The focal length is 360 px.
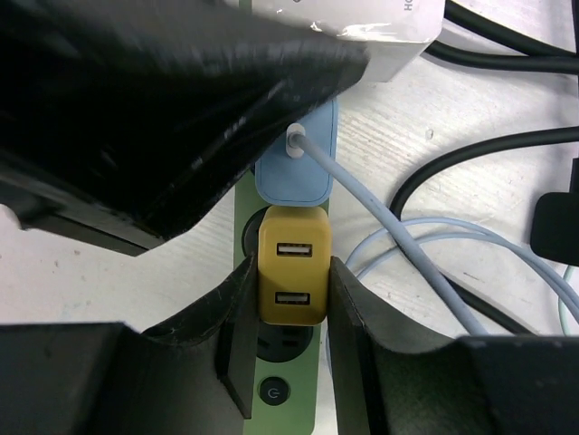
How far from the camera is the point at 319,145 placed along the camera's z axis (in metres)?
0.123

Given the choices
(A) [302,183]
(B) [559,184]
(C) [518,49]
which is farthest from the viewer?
(B) [559,184]

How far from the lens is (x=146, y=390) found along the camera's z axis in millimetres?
42

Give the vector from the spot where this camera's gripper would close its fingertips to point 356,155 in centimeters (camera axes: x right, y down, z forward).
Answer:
(3.4, -5.4, 4.2)

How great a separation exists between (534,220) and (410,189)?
0.071 meters

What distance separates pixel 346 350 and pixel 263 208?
10.0 centimetres

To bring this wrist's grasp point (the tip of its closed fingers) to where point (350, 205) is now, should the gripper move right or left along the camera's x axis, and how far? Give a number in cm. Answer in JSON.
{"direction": "right", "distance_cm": 3.1}

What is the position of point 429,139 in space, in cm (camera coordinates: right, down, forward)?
(7.0, -4.5, 18.8)

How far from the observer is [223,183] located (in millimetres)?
96

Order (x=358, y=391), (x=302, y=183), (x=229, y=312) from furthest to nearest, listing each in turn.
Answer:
(x=302, y=183) > (x=229, y=312) > (x=358, y=391)

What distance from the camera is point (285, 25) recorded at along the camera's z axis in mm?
75

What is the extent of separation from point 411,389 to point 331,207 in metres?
0.153

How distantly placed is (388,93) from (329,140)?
8.2 centimetres

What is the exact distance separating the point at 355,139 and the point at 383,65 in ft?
0.235

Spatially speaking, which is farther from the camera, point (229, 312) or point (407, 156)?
point (407, 156)

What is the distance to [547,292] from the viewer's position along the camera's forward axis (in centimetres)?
19.9

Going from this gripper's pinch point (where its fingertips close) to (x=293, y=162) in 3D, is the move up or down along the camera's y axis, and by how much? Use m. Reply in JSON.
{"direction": "up", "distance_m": 0.039}

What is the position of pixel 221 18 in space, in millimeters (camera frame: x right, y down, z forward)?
(-14, -38, 65)

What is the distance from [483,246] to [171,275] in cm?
17.9

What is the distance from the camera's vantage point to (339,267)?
0.128m

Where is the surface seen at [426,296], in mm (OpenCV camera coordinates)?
(74, 42, 203)

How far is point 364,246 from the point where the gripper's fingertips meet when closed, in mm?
62

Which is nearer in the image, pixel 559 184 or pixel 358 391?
pixel 358 391

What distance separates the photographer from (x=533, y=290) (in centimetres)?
19.9

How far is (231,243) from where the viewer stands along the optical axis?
204 mm

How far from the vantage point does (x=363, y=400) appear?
6.3 centimetres

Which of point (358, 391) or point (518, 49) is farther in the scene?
point (518, 49)
